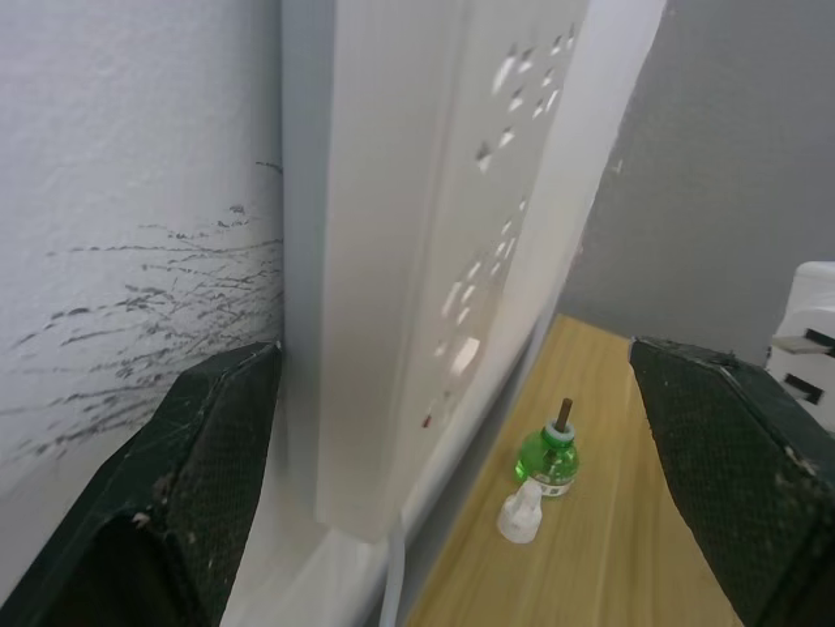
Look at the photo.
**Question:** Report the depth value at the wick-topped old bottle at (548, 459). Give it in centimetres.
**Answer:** The camera is 35.7 centimetres from the wick-topped old bottle at (548, 459).

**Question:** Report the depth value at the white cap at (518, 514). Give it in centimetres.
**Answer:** The camera is 32.0 centimetres from the white cap at (518, 514).

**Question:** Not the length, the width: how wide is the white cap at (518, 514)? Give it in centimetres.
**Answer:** About 2.4 centimetres, judging by the image.

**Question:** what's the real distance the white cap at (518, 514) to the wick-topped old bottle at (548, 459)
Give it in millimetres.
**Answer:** Straight line: 52 millimetres.

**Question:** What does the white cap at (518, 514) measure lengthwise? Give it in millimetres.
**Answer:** Maybe 39 millimetres.

